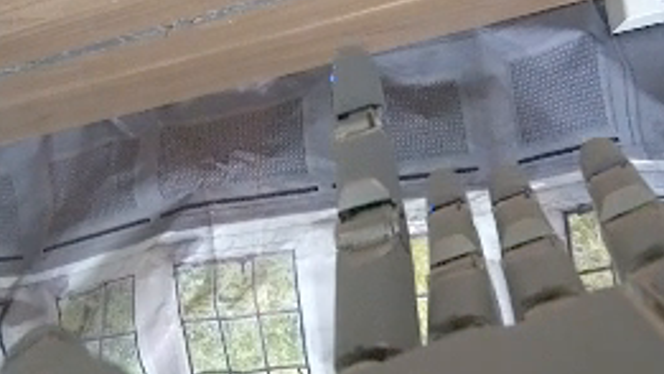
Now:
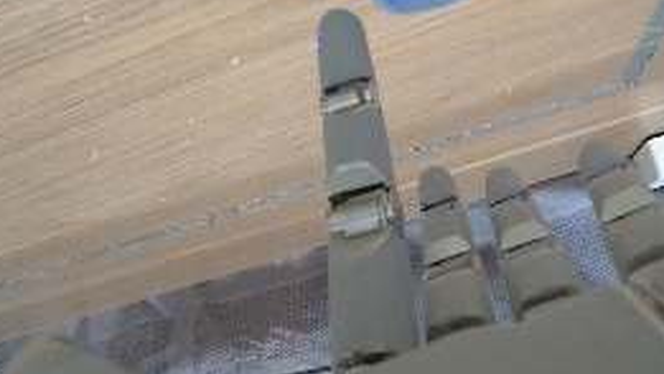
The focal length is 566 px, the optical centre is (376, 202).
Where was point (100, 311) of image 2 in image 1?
[62, 128]
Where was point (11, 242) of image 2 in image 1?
out of view
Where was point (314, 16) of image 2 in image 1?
out of view
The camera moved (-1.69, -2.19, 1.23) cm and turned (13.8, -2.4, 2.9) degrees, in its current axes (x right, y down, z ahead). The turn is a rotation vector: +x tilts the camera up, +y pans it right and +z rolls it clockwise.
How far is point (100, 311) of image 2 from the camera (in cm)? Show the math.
Match in image 1: (62, 128)
Lens distortion: small, but non-square pixels can throw off triangulation
Depth ~ 80.8 cm
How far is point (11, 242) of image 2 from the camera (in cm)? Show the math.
Match in image 1: out of view, so can't triangulate
Depth ~ 46.2 cm
